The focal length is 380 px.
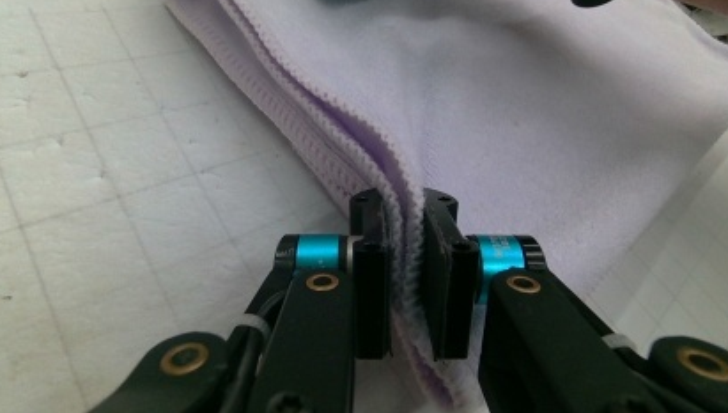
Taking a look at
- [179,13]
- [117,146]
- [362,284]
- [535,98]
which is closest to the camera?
[362,284]

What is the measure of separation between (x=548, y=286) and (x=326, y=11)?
139 millimetres

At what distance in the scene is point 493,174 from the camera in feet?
0.45

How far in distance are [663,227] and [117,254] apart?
0.21 meters

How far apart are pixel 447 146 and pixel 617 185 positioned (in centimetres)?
8.5

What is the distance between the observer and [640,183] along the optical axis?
0.17 m

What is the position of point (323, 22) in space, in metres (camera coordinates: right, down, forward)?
(-0.016, -0.073, 0.150)

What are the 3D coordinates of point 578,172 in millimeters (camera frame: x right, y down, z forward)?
(90, -14, 160)

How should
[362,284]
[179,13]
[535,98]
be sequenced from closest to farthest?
[362,284] → [179,13] → [535,98]

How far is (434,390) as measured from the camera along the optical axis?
8.2cm

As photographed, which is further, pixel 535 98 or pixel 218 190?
pixel 535 98

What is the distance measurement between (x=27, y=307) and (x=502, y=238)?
10.0 centimetres

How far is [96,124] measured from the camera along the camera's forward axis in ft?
0.34

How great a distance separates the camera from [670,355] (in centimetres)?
5.6

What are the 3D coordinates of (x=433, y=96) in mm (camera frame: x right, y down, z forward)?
(27, -44, 152)

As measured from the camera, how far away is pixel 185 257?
95 mm

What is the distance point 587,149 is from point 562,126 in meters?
0.01

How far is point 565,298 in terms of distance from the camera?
6.5 centimetres

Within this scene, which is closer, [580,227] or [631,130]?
[580,227]

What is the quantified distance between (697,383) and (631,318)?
100 mm

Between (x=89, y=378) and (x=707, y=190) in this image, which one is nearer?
(x=89, y=378)

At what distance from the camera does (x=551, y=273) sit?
77 mm

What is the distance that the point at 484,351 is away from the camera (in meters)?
0.07
